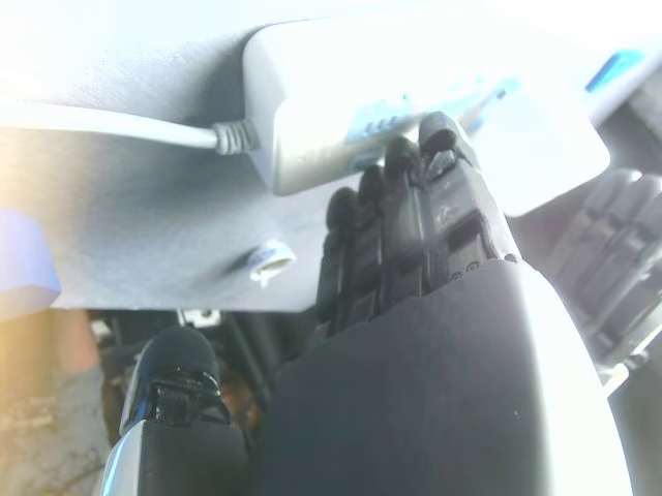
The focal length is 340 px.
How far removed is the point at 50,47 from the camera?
0.089 m

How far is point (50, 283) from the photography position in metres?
0.133

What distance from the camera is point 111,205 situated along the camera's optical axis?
0.521 feet

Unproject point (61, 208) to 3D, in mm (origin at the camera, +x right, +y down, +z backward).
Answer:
(-125, -24, -144)

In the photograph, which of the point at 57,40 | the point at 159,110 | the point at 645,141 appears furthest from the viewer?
the point at 645,141

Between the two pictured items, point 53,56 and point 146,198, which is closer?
point 53,56

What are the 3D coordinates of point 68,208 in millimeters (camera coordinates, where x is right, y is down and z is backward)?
(-124, -24, -146)

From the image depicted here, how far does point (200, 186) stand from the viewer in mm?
182

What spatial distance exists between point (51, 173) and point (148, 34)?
67mm

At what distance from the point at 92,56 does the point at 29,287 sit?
0.088m

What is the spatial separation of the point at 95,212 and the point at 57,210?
0.051 ft

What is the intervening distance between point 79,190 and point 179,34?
3.19 inches

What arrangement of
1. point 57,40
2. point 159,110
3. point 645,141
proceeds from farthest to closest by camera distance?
1. point 645,141
2. point 159,110
3. point 57,40

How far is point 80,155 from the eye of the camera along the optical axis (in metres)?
0.126

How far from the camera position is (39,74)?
9.4cm

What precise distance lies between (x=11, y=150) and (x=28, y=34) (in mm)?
44

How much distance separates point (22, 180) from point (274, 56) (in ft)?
0.338

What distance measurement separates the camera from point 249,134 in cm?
13.3

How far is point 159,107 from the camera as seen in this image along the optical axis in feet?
0.409

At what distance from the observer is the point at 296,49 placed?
114 millimetres

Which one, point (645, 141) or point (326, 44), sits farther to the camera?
point (645, 141)

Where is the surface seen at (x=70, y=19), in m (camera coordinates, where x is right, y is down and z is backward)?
(-0.074, -0.064, -0.086)
